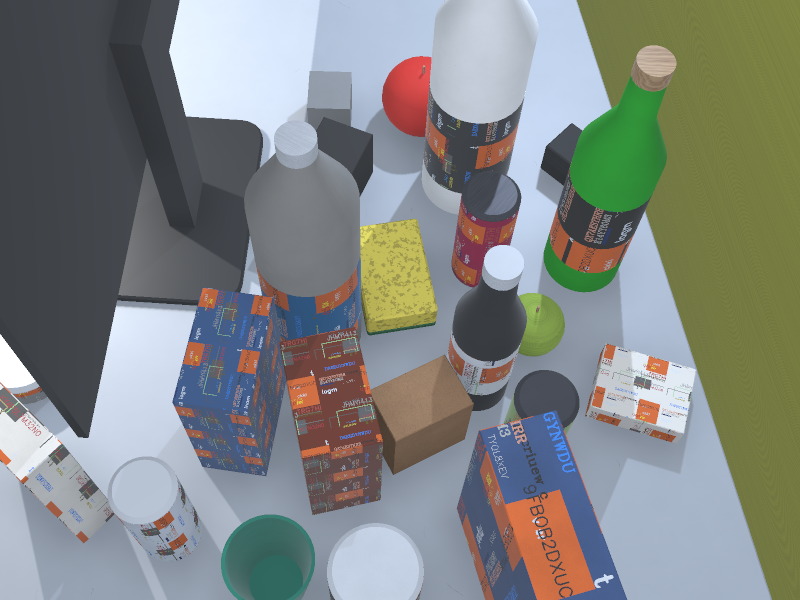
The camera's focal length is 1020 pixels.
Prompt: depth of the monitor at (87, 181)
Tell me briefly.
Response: 754 millimeters.

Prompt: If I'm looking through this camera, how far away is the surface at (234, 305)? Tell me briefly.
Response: 812 millimeters, roughly.

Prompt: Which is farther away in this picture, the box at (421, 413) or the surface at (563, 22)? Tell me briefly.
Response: Looks like the surface at (563, 22).

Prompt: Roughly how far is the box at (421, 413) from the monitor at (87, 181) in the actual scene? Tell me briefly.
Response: Around 323 millimeters, point to point.

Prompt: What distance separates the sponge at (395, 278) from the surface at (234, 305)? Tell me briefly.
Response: Looks like 207 millimeters.

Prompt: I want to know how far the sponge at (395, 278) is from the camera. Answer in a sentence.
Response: I'd estimate 973 millimeters.

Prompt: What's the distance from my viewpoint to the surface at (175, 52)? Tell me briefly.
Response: 1133 millimeters from the camera.

